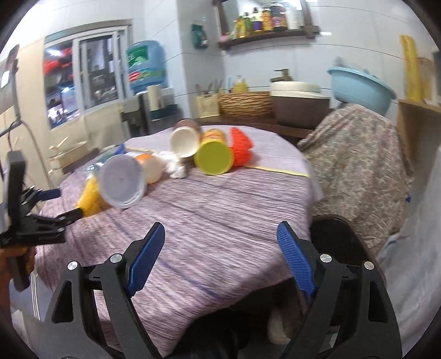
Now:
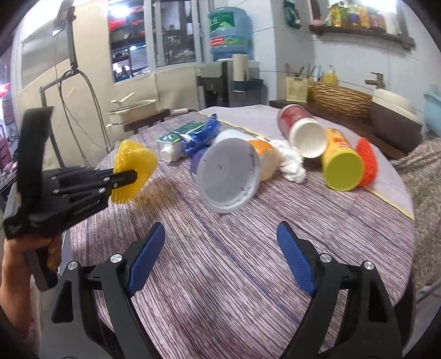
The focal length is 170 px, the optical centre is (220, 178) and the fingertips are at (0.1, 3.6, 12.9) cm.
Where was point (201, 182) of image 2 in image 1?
[104, 191]
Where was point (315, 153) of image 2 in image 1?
[191, 152]
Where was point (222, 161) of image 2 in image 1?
[121, 175]
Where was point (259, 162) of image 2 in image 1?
[142, 169]
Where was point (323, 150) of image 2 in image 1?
[197, 147]
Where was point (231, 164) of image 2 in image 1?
[127, 176]
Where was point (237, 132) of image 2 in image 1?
[131, 153]
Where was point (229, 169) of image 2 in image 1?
[127, 180]
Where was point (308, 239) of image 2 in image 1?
[180, 211]
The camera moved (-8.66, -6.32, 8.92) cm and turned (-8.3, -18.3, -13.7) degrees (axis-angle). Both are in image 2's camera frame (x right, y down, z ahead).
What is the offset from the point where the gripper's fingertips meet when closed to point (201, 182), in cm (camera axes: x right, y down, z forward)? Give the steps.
In image 1: (104, 191)
Lens distortion: too large to triangulate
Estimated depth ≈ 19.0 cm
Right of the camera = (x - centre x) * depth / focal length = (201 - 220) * 19.0 / 170 = -2.1 cm
Down from the camera = (y - centre y) * depth / focal length = (182 - 178) * 19.0 / 170 = 0.4 cm
From the fingertips = (right, down, depth) - fingertips = (-2.1, 0.4, 19.0) - (0.1, 3.6, 12.9) = (-2.2, -3.2, 6.1) cm
Between the fingers? no
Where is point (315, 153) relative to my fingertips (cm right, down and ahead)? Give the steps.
In image 1: (191, 152)
Lens distortion: too large to triangulate
Estimated depth ≈ 24.7 cm
Right of the camera ≈ 15.6 cm
Down from the camera ≈ -4.1 cm
From the fingertips = (right, down, depth) - fingertips = (15.6, -4.1, 24.7) - (0.1, 3.6, 12.9) = (15.5, -7.7, 11.8) cm
Between the fingers? no
